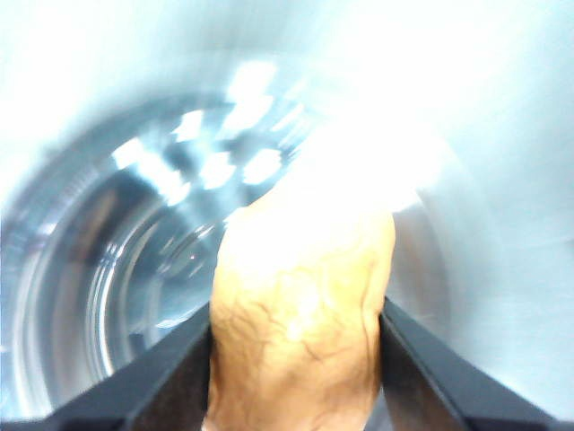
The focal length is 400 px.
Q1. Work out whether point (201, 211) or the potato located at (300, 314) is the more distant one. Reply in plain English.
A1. Point (201, 211), by depth.

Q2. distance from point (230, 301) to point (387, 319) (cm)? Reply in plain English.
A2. roughly 4.2 centimetres

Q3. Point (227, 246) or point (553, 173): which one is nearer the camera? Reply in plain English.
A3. Looks like point (227, 246).

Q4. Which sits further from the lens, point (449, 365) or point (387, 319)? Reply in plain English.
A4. The farther one is point (387, 319).

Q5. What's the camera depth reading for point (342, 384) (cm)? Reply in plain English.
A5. Maybe 9.4 centimetres.

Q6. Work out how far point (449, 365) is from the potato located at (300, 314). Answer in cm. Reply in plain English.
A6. Close to 3.3 centimetres.

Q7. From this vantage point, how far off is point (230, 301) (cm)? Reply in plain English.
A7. Roughly 9.8 centimetres.

